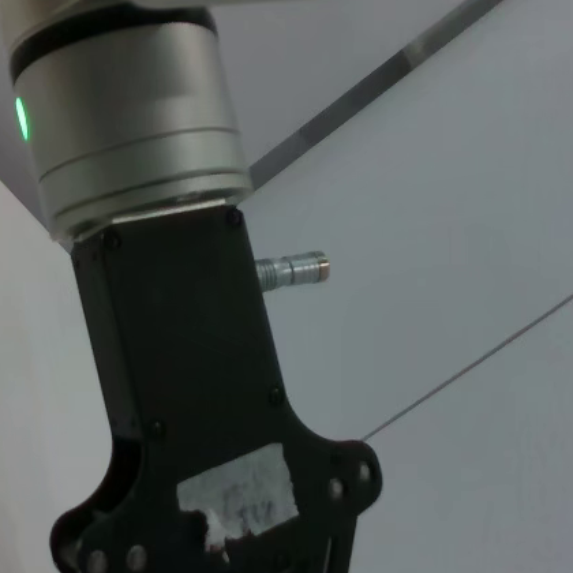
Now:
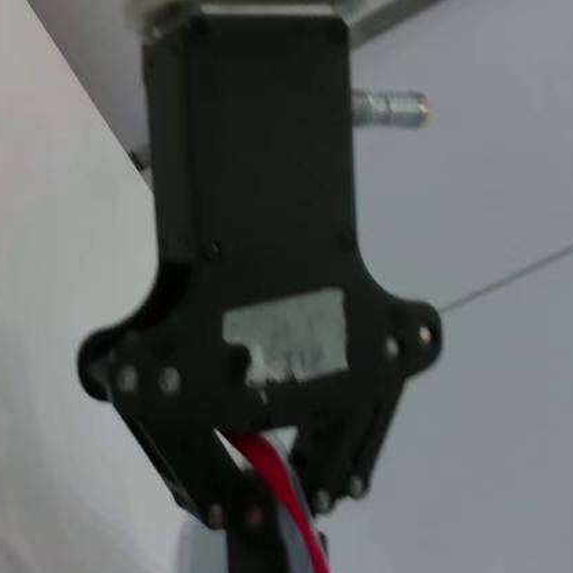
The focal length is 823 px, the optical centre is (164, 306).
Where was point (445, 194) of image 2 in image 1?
[404, 286]
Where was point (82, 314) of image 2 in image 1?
[63, 469]
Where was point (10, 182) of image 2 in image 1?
out of view
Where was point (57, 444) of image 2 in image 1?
out of view
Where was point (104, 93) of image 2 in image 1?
hidden
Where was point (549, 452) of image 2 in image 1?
[548, 528]
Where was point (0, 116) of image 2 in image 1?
out of view
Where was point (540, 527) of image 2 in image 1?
out of view
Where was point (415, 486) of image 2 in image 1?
out of view
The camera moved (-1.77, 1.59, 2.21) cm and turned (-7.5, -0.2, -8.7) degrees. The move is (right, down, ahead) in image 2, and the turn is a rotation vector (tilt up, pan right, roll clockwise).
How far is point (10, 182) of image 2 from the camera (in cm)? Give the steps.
In image 1: out of view, so can't triangulate
Depth ≈ 43.3 cm
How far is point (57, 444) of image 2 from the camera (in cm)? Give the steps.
In image 1: out of view, so can't triangulate
Depth ≈ 32.8 cm
